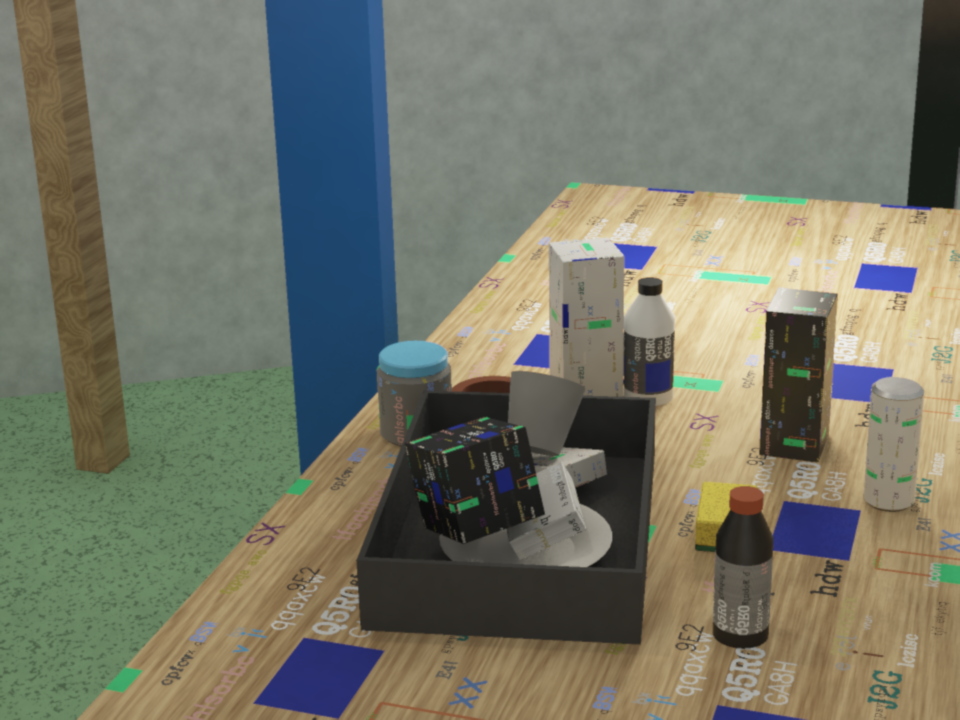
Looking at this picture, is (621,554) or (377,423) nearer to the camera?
(621,554)

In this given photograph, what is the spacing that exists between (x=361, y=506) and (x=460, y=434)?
20.4 centimetres

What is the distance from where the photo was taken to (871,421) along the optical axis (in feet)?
5.543

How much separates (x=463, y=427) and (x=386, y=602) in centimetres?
20.7

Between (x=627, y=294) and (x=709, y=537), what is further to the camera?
(x=627, y=294)

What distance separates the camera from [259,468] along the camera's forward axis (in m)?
3.839

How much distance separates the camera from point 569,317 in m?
1.926

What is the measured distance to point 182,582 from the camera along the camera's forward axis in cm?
336.7

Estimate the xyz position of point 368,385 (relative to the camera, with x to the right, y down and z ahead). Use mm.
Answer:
(-205, 47, 3017)

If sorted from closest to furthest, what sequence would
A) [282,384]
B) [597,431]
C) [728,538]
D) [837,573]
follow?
[728,538] < [837,573] < [597,431] < [282,384]

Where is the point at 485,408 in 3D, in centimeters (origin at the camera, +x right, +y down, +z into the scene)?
(0.6, 5.4, 183.5)

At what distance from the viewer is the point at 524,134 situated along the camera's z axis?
4.298 meters

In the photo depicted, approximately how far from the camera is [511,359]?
211.1cm

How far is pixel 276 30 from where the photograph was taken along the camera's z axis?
2.803 m

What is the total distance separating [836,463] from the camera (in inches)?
71.55

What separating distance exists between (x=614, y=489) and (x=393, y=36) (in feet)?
8.419

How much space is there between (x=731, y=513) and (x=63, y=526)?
96.11 inches
